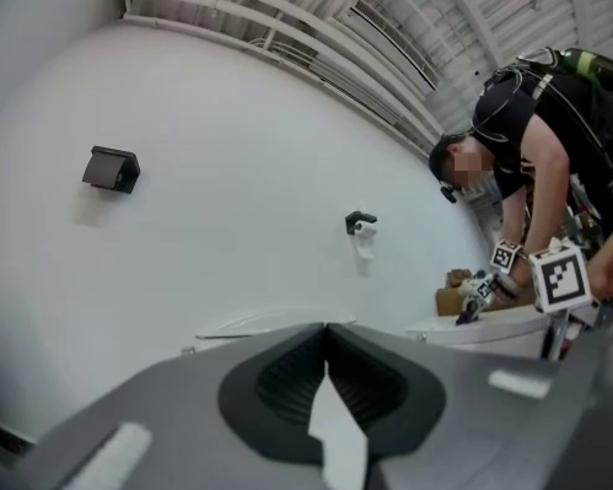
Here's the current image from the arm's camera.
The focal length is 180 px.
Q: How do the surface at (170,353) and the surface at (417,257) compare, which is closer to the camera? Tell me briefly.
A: The surface at (170,353) is nearer the lens.
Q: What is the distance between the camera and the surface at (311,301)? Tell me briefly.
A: 29.5 inches from the camera.
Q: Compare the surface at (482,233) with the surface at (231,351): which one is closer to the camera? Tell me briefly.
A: It looks like the surface at (231,351) is nearer.
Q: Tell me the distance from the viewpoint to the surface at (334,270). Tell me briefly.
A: Close to 33.7 inches.
